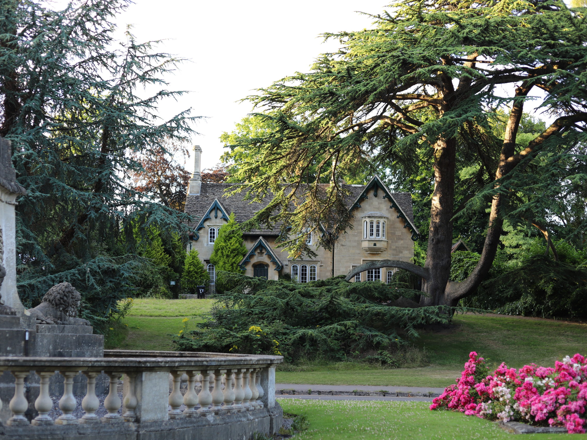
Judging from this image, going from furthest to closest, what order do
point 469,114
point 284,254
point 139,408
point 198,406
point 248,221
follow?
point 284,254 > point 248,221 > point 469,114 > point 198,406 > point 139,408

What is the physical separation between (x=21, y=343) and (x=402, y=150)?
17.5 m

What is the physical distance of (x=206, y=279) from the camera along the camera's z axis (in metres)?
43.2

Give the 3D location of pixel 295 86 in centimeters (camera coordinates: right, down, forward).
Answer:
(8, -529, 2411)

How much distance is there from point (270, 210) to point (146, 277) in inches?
443

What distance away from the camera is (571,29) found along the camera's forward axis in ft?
73.8

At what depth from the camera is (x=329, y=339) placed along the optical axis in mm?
22480

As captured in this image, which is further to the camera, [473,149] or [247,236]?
[247,236]

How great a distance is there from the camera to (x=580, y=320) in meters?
31.7

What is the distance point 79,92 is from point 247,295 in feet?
33.8

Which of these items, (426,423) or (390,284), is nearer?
(426,423)

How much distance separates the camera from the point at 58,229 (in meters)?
24.0

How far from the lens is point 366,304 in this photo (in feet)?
80.9

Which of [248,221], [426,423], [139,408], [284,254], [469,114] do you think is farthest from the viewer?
[284,254]

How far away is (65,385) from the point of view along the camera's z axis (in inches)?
227

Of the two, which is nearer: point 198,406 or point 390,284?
point 198,406

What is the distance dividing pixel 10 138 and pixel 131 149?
15.2 feet

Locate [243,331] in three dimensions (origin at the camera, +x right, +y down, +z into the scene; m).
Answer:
(-1.75, 3.93, 21.27)

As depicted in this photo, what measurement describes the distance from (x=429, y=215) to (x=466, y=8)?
92.6 feet

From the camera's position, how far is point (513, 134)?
25.8 metres

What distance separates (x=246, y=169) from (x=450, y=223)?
917 cm

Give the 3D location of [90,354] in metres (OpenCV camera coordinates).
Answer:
(-2.85, 1.89, 8.51)

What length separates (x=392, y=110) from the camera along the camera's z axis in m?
28.0
